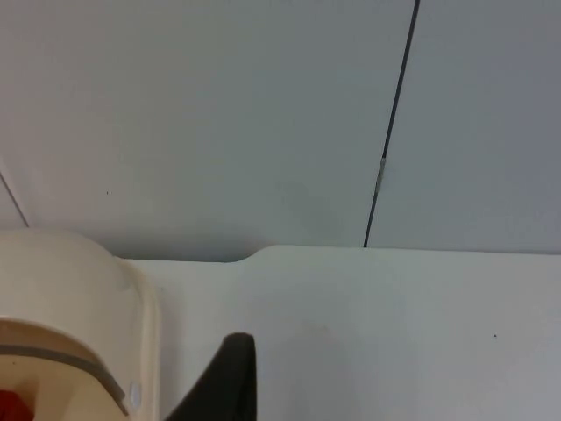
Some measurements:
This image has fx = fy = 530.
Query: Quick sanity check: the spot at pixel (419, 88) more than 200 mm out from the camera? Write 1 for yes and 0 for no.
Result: 1
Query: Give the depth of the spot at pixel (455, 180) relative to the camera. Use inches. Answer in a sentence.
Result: The distance from the camera to the spot at pixel (455, 180) is 21.5 in.
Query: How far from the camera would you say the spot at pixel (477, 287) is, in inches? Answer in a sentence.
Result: The spot at pixel (477, 287) appears at a camera distance of 23.7 in.
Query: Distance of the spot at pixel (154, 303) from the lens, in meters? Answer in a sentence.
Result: The spot at pixel (154, 303) has a depth from the camera of 0.427 m.
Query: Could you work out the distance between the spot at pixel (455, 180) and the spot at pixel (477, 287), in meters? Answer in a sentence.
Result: The distance of the spot at pixel (455, 180) from the spot at pixel (477, 287) is about 0.134 m.
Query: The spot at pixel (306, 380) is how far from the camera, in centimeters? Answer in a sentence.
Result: The depth of the spot at pixel (306, 380) is 52.6 cm.
